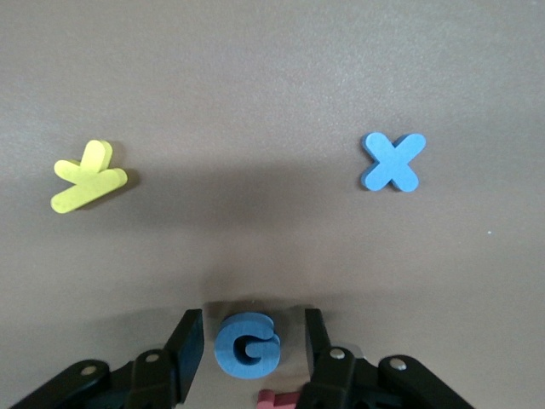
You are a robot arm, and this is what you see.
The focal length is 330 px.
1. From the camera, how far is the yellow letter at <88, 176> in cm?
Around 14.0 cm
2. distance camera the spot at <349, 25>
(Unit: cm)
Around 13.3 cm
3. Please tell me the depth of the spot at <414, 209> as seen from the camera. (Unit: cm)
Around 14.7 cm
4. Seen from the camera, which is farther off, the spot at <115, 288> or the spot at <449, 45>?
The spot at <115, 288>
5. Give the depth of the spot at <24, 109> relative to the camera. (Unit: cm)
Around 14.3 cm
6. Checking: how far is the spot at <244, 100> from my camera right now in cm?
Around 14.0 cm
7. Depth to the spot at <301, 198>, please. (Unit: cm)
Around 14.7 cm
